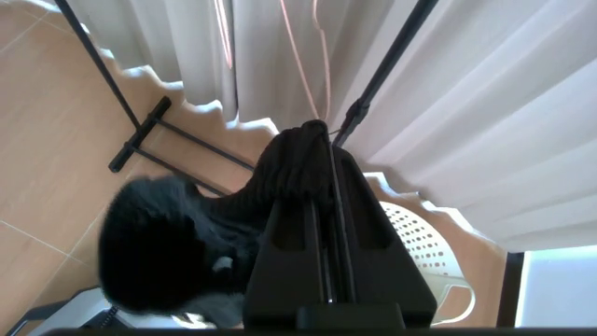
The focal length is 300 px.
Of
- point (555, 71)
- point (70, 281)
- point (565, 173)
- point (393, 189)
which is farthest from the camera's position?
point (393, 189)

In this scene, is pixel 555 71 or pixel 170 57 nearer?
pixel 555 71

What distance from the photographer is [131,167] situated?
1279mm

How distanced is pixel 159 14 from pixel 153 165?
23.89 inches

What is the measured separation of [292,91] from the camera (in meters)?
1.050

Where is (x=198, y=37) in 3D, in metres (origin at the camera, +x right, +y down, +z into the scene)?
(-0.339, -0.446, 1.025)

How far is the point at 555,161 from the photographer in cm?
81.2

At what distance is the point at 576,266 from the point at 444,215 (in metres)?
0.471

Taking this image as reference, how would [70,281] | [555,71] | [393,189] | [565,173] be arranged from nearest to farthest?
[555,71]
[565,173]
[70,281]
[393,189]

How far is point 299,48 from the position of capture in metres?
0.872

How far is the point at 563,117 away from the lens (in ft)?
2.261

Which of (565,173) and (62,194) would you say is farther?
(62,194)

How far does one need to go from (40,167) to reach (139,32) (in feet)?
2.237

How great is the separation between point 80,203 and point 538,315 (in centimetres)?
183.3

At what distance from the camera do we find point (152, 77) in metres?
1.450

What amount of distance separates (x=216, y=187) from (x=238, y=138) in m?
0.252

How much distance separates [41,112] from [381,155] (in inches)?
57.23

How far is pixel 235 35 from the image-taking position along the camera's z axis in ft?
2.903

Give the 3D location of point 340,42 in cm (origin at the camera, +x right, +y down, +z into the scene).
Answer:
(11.8, -34.4, 82.3)

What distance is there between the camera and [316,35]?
2.696ft

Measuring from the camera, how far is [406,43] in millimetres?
392

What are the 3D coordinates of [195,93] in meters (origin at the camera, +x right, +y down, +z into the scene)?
(-0.443, -0.324, 1.307)

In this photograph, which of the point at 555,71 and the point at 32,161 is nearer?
the point at 555,71
